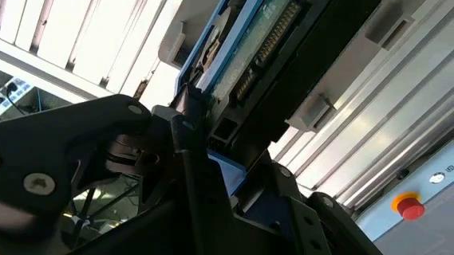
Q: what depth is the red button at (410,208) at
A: 40.2 cm.
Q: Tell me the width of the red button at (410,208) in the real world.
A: 3.0 cm.
